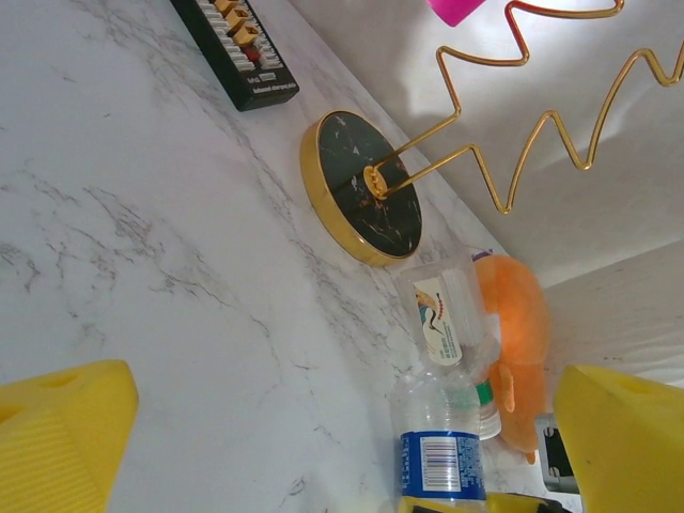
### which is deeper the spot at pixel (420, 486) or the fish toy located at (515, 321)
fish toy located at (515, 321)

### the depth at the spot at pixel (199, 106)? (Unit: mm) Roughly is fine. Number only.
291

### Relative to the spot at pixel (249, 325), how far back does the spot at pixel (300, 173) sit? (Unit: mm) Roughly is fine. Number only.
91

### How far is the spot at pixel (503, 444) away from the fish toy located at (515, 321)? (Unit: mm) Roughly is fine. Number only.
150

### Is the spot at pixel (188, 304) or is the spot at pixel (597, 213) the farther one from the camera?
spot at pixel (597, 213)

